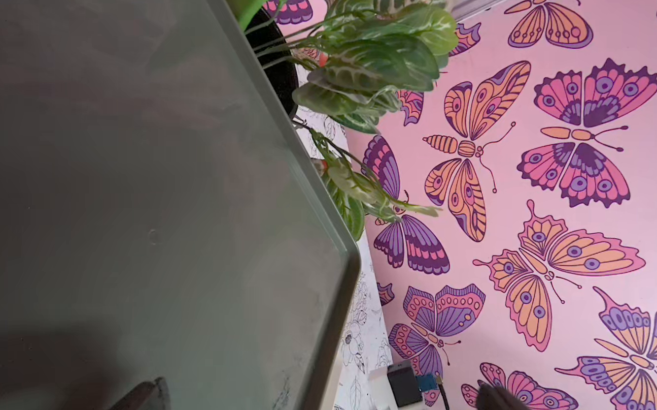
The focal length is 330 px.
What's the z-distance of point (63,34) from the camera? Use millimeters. Depth: 99 mm.
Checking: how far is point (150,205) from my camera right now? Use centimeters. The camera is 11.3 cm from point (150,205).
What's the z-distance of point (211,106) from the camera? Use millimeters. It's roughly 143 mm from the lens.
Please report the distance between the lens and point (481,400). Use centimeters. About 9.8 cm.
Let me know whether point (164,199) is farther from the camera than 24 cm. No.
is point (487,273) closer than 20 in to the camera No.
